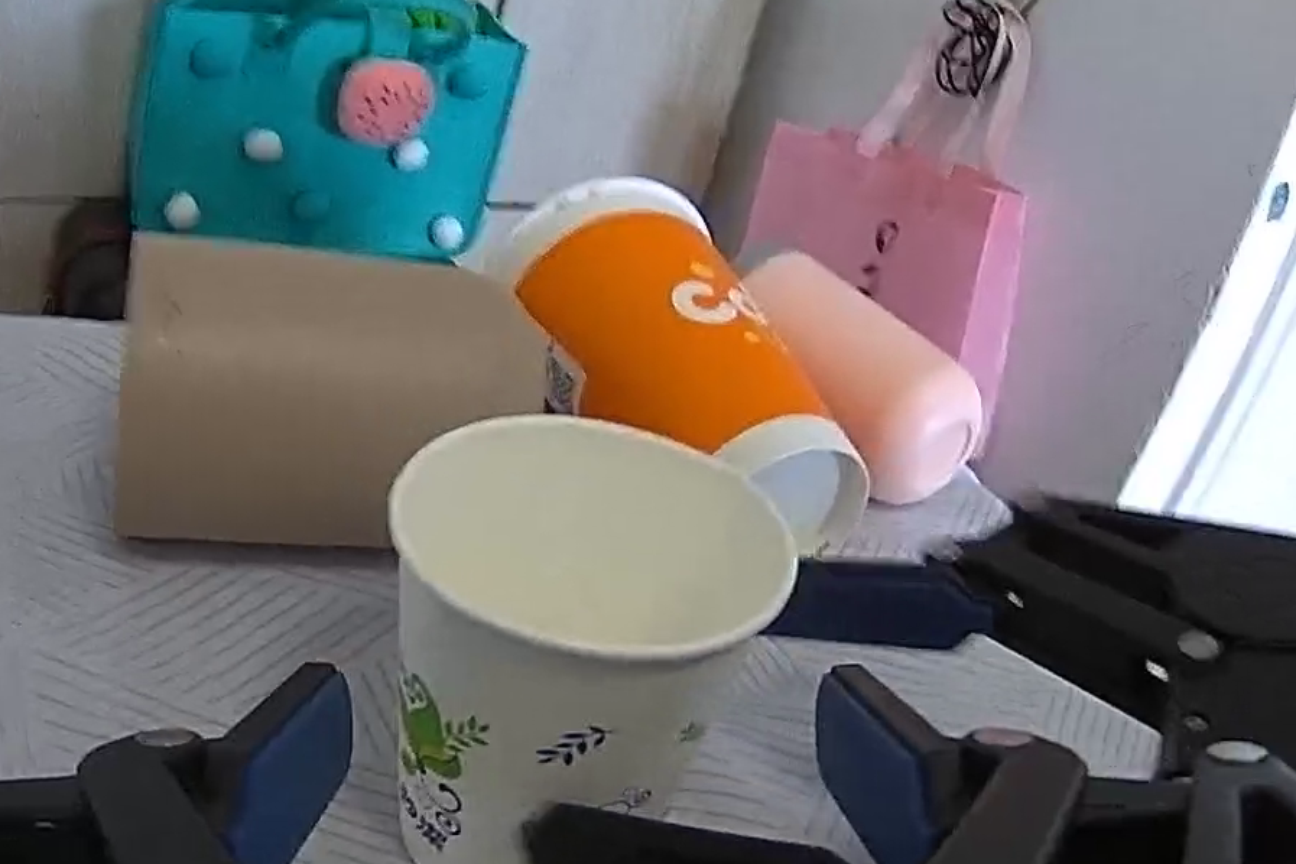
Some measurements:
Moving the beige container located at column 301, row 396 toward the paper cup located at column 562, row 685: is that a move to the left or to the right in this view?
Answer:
Right.
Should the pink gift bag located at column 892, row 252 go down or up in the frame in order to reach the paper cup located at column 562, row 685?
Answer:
Down.
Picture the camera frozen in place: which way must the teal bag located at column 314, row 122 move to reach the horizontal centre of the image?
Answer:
Right.
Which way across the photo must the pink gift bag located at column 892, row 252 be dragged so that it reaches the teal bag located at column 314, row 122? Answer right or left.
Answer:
Left.
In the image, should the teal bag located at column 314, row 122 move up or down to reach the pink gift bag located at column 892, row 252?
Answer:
Down.
